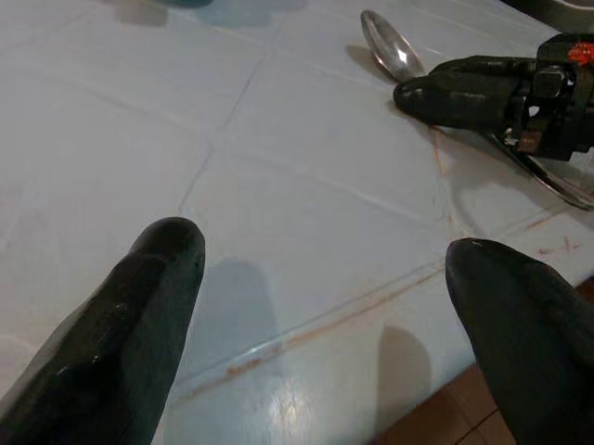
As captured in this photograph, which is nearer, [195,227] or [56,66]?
[195,227]

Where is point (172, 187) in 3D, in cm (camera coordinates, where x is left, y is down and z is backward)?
(5.2, -1.4, -15.3)

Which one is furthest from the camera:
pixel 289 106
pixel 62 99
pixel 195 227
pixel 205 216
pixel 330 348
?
pixel 289 106

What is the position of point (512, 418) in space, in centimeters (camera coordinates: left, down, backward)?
(-4.1, 3.8, -7.1)

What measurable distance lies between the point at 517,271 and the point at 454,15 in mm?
455

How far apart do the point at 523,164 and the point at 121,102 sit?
0.760ft

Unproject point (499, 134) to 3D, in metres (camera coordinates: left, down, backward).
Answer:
(-0.118, -0.051, -0.221)

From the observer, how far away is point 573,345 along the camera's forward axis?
0.060 meters

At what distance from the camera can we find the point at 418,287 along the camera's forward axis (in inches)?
5.92

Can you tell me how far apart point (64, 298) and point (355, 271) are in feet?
0.326

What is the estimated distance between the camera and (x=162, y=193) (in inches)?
5.91

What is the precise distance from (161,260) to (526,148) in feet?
0.709

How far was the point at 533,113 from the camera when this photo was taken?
0.210 m

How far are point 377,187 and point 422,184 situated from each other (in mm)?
28

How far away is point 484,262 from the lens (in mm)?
87

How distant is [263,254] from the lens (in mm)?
143

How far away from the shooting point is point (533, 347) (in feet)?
0.220

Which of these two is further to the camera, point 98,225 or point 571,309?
point 98,225

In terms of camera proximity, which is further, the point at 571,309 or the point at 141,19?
the point at 141,19

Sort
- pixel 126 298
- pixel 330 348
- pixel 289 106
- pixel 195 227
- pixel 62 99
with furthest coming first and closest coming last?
pixel 289 106, pixel 62 99, pixel 330 348, pixel 195 227, pixel 126 298

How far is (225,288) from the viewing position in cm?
13.0

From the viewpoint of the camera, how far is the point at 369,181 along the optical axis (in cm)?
18.8

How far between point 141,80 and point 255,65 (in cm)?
7.1
